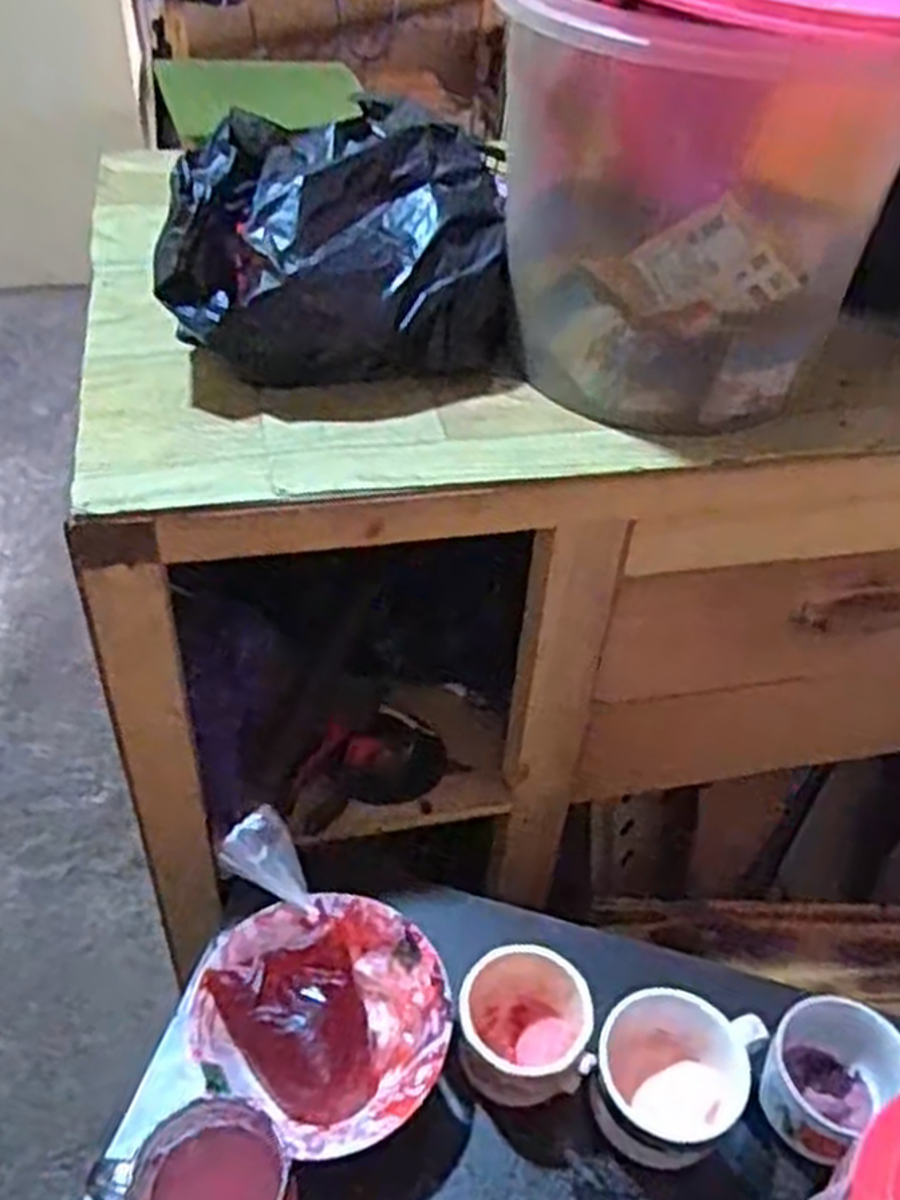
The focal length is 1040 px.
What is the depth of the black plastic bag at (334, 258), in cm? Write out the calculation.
Opposite edges: (154, 247), (506, 244)
Actual size ≈ 22.5 cm
Size in the image = sqrt((506 - 154)^2 + (247 - 244)^2) = 352 px
Depth = focal length * actual size / size in the image = 1040 * 22.5 / 352 = 66.5 cm
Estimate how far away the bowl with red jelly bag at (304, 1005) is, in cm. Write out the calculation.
Opposite edges: (218, 850), (441, 1073)
Actual size ≈ 19.0 cm
Size in the image = sqrt((441 - 218)^2 + (1073 - 850)^2) = 315 px
Depth = focal length * actual size / size in the image = 1040 * 19.0 / 315 = 62.7 cm
